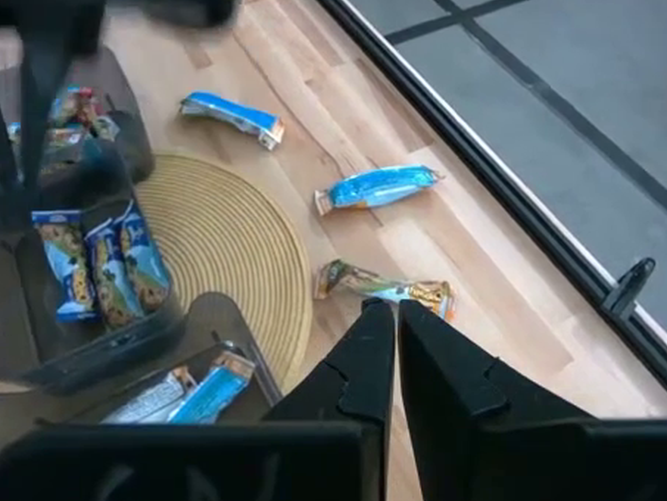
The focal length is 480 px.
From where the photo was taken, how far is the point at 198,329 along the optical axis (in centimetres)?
39.1

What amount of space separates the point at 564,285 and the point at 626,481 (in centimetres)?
47.5

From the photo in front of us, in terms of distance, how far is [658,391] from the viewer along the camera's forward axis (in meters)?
0.408

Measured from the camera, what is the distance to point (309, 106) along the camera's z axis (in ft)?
1.922

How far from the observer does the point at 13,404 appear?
1.148 feet

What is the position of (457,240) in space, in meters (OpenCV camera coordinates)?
(0.128, -0.010, 0.489)

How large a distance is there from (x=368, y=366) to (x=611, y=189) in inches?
71.25

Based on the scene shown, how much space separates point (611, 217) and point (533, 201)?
1239 millimetres

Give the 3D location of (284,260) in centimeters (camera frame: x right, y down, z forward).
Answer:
(-4.7, 0.9, 47.6)

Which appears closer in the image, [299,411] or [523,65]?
[299,411]

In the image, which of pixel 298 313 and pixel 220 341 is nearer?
pixel 220 341

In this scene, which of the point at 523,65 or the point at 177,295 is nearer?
the point at 177,295

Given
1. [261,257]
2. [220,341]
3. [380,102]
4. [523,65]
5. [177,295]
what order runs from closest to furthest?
1. [220,341]
2. [177,295]
3. [261,257]
4. [380,102]
5. [523,65]

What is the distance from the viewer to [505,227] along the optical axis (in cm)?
49.7

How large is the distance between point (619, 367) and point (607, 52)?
6.723 ft

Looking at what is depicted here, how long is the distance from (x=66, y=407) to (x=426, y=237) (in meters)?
0.349

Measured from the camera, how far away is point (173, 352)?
1.327 ft

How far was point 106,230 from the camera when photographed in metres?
0.459

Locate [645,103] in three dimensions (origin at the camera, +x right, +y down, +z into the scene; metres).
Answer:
(1.237, -0.580, 1.814)

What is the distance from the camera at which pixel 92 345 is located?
360 millimetres

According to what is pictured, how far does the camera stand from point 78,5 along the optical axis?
0.614 feet

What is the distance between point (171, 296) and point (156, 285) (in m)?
0.028

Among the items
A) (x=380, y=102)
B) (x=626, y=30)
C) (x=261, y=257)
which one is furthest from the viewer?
(x=626, y=30)
